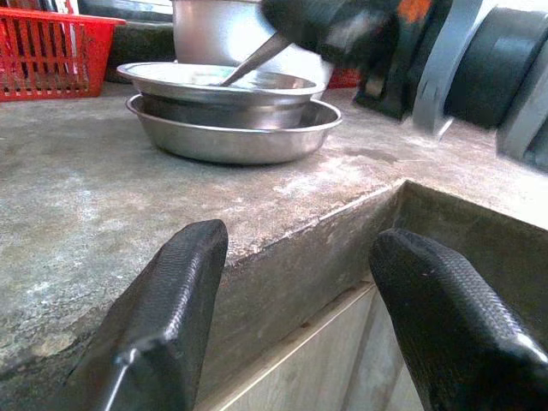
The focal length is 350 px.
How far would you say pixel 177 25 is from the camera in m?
0.381

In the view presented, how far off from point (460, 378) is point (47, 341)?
0.109 metres

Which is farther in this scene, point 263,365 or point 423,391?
point 263,365

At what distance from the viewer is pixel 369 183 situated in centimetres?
23.6

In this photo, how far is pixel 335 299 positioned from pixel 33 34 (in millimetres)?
370

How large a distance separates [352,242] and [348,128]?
0.641 feet

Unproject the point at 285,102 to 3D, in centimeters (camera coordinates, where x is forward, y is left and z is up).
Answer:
(22.6, -0.5, 6.6)

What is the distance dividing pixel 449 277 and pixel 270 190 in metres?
0.149

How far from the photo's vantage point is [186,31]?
37.4 cm

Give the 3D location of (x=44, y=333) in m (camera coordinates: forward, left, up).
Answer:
(0.103, 0.070, -0.039)

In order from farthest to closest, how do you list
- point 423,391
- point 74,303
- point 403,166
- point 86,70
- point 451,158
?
point 86,70 → point 451,158 → point 403,166 → point 74,303 → point 423,391

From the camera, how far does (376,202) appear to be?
0.745ft

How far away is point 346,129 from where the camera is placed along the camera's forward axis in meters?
0.373

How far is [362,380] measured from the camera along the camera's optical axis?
36.8 cm

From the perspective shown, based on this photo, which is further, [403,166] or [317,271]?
[403,166]

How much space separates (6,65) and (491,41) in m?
0.410

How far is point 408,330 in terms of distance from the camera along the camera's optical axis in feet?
0.259

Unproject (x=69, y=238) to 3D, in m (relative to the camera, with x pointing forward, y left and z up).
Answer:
(0.146, 0.089, -0.015)

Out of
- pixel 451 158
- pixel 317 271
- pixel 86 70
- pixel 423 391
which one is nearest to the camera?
pixel 423 391

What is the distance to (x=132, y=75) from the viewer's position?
0.724 ft

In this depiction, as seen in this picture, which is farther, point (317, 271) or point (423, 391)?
point (317, 271)

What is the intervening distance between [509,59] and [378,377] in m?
0.331

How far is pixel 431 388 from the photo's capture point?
6.8 cm
